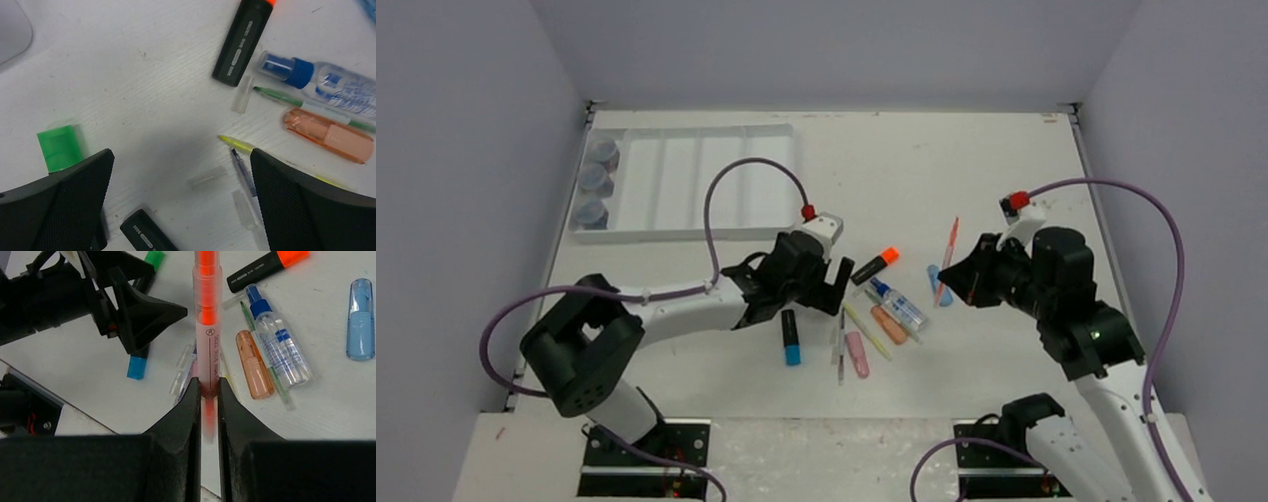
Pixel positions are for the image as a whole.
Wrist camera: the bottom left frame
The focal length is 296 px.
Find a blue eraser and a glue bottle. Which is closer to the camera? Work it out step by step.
Blue eraser: pixel (361, 329), depth ≈ 29.9 cm
Glue bottle: pixel (279, 343), depth ≈ 33.0 cm
Depths: 29.9 < 33.0
Answer: blue eraser
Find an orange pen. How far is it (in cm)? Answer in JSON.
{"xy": [206, 290], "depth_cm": 10.1}
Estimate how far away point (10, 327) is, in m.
0.269
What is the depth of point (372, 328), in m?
0.296
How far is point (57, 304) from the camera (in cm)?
27.8
